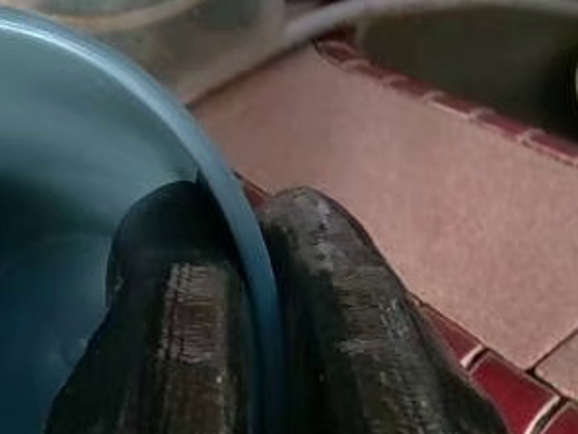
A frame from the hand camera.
Please report the distance between the lens and pixel (x=473, y=108). I'd estimate 261 mm.
Tell me which of pixel (x=460, y=174) and pixel (x=469, y=325) is more distant from the lens. My answer is pixel (x=460, y=174).
What depth does the camera see pixel (x=12, y=74) at? Maybe 74 mm.
Is pixel (x=456, y=41) at a shallower depth than pixel (x=454, y=337)? True or false? False
How far is pixel (x=567, y=308) from me, looking through this camera? Somewhere near 192 mm.
what's the real distance pixel (x=469, y=325) to pixel (x=12, y=74) My estimate is 143 mm.
